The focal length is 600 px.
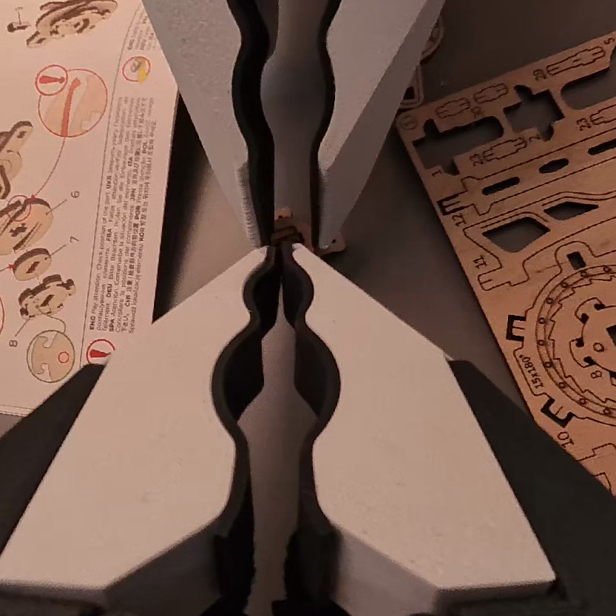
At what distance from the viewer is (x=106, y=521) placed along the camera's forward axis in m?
0.07

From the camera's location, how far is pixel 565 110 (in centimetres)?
17.2

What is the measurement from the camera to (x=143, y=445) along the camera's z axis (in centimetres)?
8.1

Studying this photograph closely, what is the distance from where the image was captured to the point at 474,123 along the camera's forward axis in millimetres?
176

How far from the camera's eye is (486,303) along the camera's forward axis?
160 millimetres
